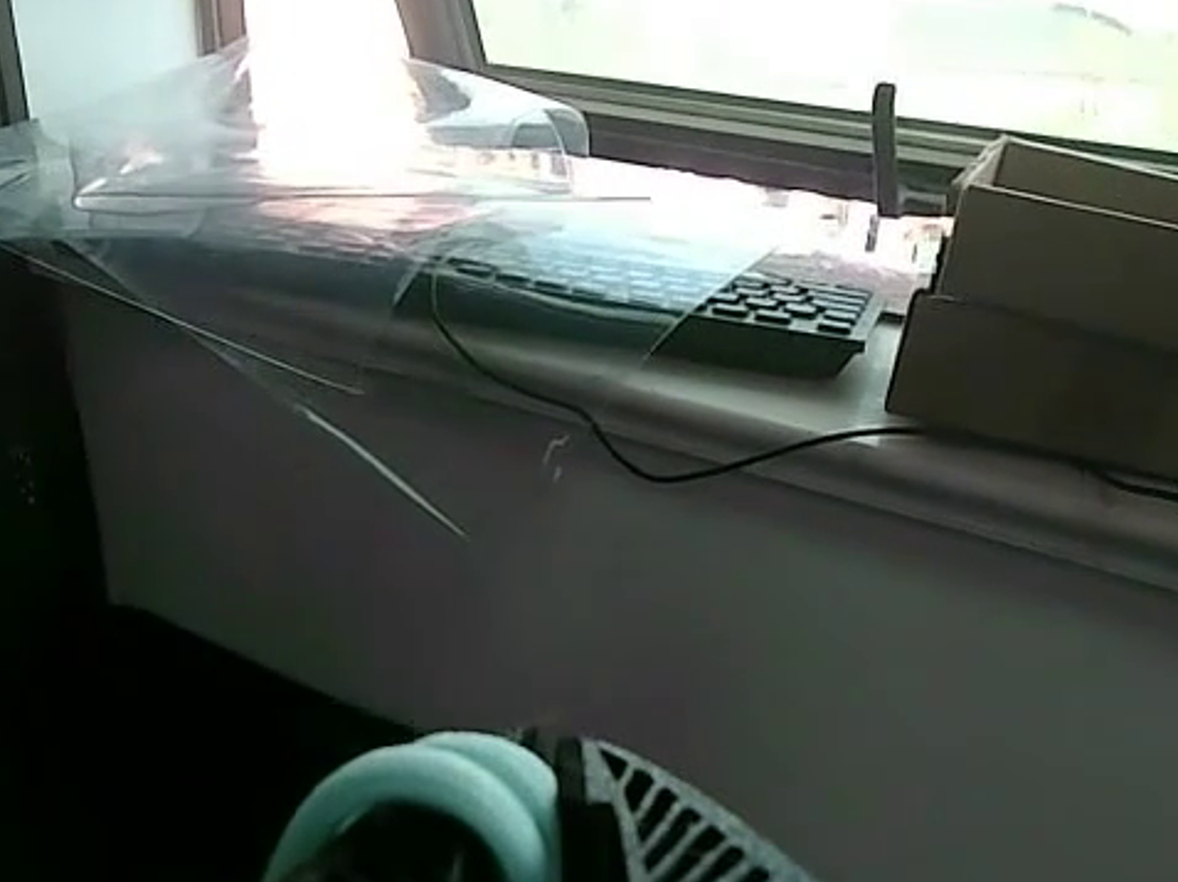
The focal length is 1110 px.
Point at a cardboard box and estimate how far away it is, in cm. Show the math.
Pixel: (982, 368)
Edge pixels: (1136, 470), (1154, 348)
Size in pixels = sqrt((1154 - 1136)**2 + (470 - 348)**2) = 123 px
True size ~ 4.6 cm
Distance from the camera = focal length * true size / size in pixels = 1110 * 4.6 / 123 = 41.5 cm
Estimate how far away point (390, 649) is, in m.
0.615
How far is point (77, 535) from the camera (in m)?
0.723
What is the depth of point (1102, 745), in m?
0.448
